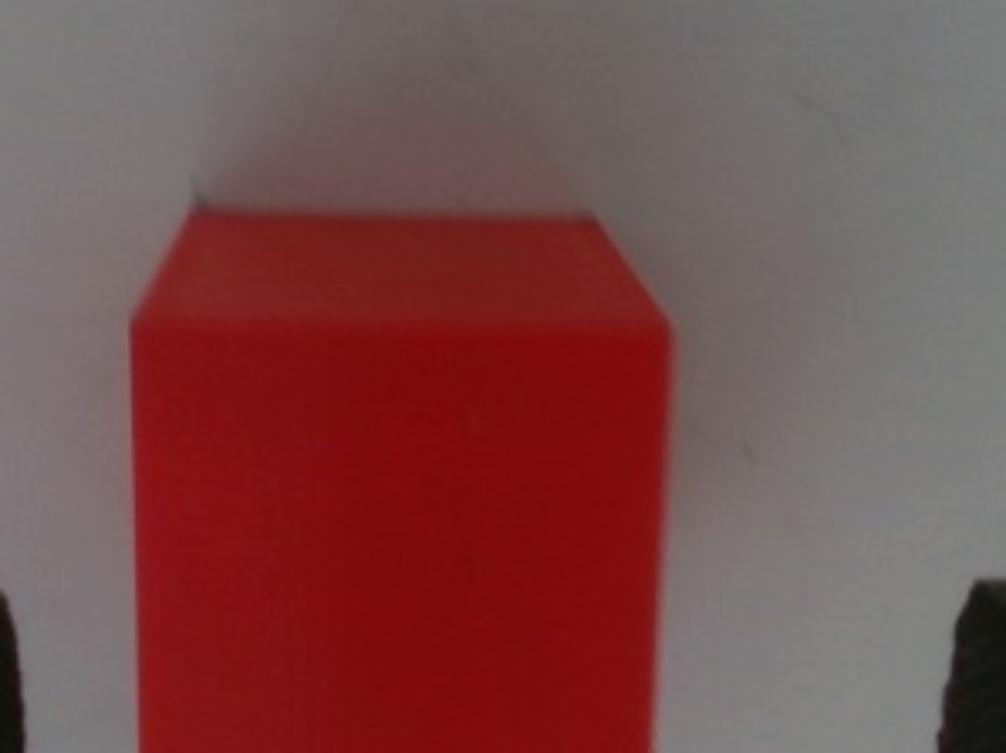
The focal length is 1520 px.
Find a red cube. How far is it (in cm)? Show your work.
Position in the image: (400, 514)
Opposite edges: (136, 514), (663, 514)
Size in the image = 663 - 136 = 527 px
Actual size ≈ 5.2 cm
Depth = focal length × actual size / size in the image = 1520 × 5.2 / 527 = 15.0 cm
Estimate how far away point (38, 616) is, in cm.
19.8
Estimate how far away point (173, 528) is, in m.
0.145
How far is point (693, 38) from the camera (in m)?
0.184
